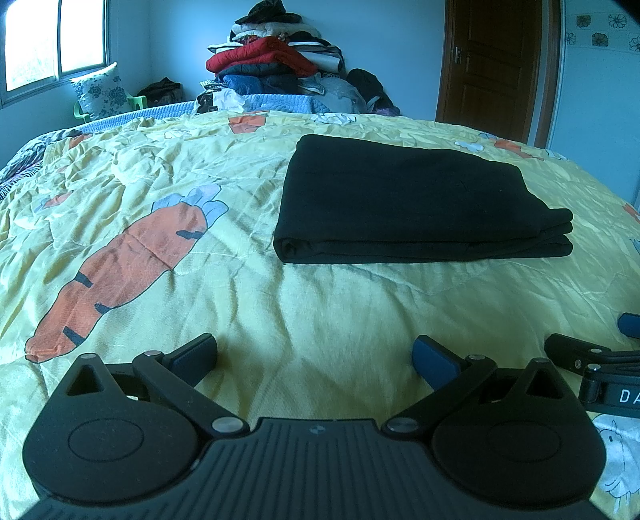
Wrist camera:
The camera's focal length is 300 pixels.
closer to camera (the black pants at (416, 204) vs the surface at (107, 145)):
black pants at (416, 204)
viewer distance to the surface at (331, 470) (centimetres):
4.6
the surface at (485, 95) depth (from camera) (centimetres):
183.9
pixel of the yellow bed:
(320, 312)
